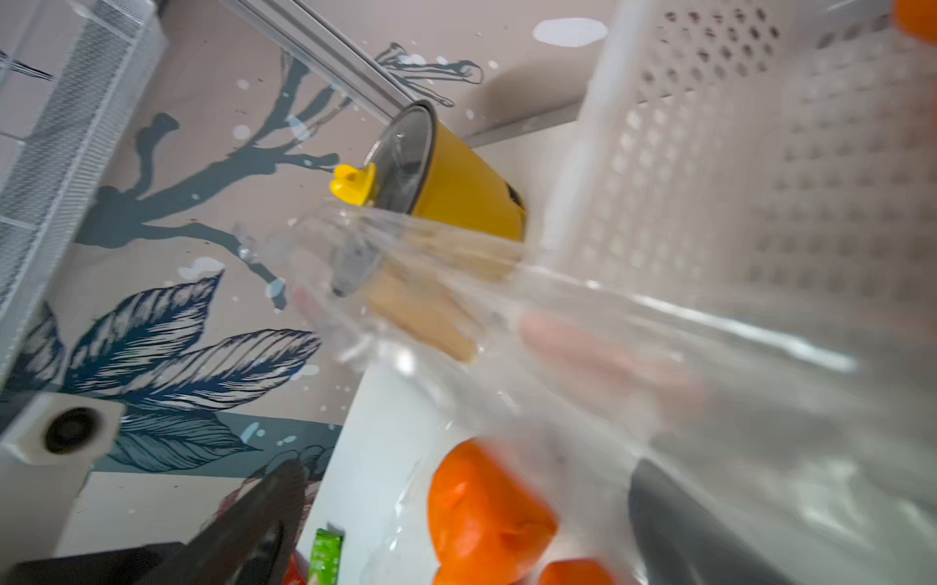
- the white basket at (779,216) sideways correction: Right by 159 mm.
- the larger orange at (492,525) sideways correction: Right by 13 mm.
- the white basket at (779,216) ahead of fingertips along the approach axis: 105 mm.
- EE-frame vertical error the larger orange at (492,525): Down by 90 mm.
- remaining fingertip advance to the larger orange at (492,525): 39 mm.
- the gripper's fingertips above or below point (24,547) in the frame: Above.
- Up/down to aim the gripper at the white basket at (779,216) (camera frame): Up.
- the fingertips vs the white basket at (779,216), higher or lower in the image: Lower.
